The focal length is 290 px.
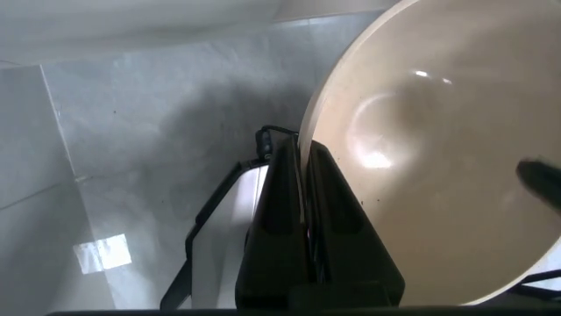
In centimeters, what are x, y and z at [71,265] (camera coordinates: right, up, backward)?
(-40.2, -20.2, -55.4)

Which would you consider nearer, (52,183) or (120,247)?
(52,183)

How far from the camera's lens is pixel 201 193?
0.671m

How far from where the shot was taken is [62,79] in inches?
22.79

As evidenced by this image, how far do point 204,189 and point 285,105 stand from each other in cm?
27.1

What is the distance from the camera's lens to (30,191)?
483 millimetres

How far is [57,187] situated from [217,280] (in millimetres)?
372

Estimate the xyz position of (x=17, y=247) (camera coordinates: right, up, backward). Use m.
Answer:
(-0.401, -0.132, -0.438)

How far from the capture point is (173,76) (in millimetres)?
613

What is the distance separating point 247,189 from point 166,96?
0.319 m

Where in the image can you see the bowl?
[438, 158]

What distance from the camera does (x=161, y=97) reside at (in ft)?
2.026

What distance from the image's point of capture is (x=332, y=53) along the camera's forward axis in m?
0.663

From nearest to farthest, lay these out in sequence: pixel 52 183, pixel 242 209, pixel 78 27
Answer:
pixel 78 27 → pixel 242 209 → pixel 52 183

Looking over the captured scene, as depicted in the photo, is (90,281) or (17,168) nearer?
(17,168)

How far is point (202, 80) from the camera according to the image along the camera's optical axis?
62.5 cm

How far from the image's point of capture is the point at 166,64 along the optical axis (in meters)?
0.606

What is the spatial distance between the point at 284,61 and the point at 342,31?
0.153m
